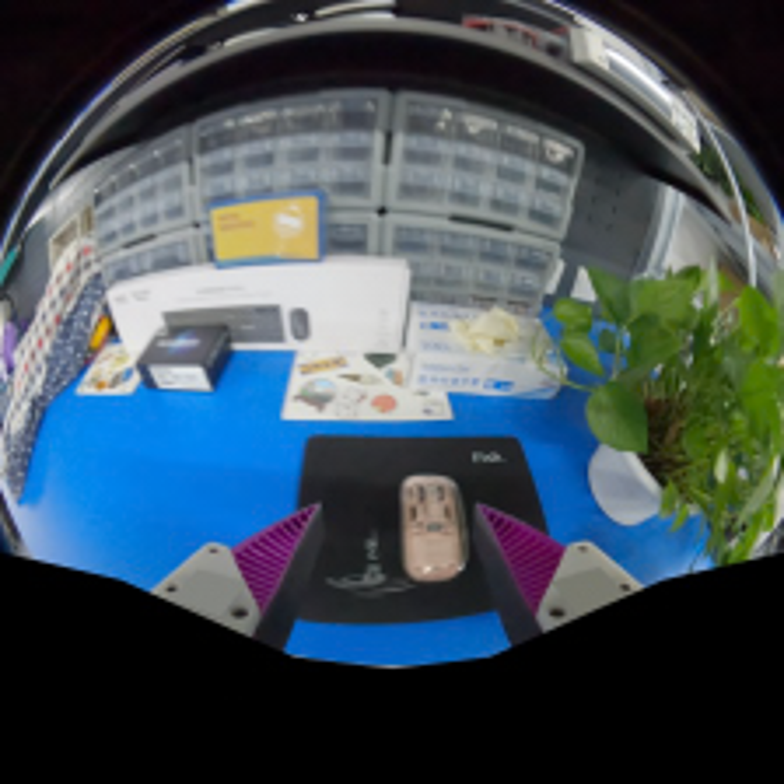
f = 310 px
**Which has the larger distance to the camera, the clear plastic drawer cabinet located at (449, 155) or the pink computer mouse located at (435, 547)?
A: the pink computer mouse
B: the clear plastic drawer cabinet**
B

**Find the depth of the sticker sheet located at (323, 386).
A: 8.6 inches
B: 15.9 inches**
B

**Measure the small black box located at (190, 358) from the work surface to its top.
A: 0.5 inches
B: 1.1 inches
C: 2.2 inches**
C

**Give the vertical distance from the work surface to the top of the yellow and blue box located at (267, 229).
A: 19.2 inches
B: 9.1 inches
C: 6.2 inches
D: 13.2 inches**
B

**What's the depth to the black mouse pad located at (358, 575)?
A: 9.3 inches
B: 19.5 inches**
A

